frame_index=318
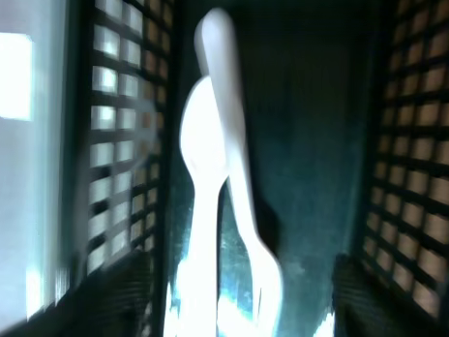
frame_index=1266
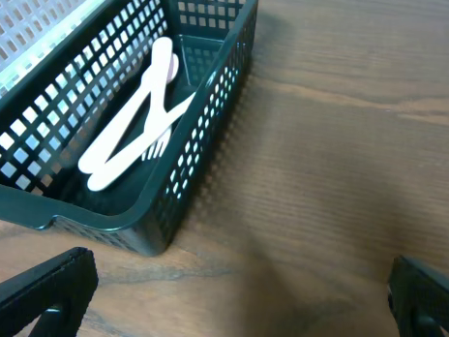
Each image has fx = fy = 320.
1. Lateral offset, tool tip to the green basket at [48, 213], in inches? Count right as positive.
-3.5
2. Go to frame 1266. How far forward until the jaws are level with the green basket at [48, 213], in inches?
2.0
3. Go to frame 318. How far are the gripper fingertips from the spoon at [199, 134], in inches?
3.3
